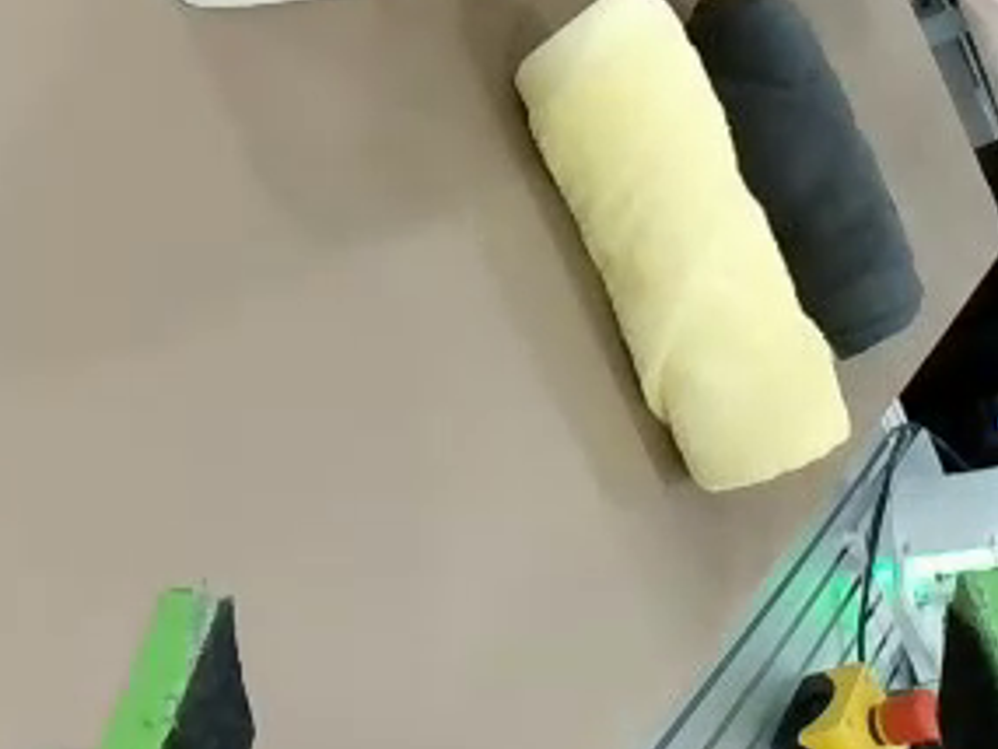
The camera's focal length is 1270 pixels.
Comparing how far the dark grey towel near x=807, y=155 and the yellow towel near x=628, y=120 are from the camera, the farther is the dark grey towel.
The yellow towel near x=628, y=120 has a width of 72 mm.
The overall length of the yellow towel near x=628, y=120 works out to 209 mm.
